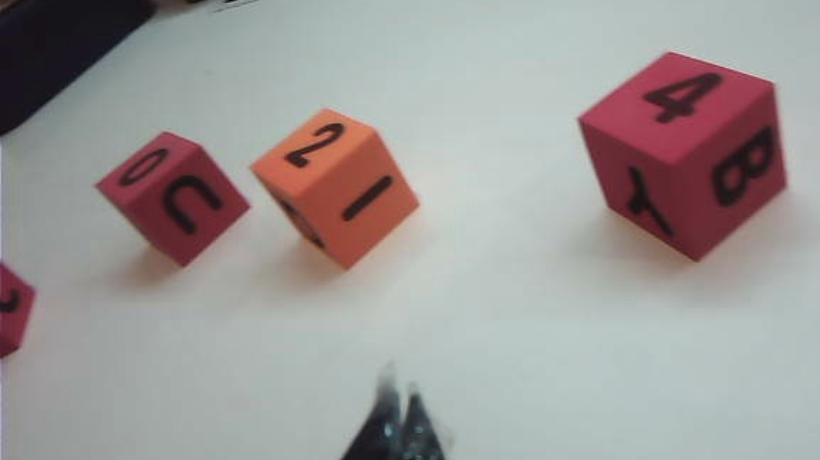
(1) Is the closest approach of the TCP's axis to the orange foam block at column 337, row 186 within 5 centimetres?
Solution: no
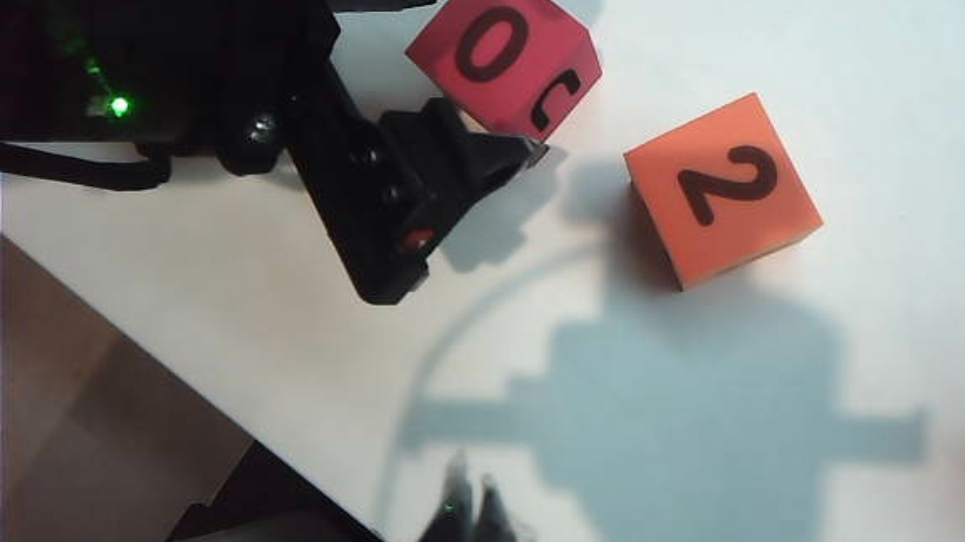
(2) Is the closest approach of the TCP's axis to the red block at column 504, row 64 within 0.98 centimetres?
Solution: no
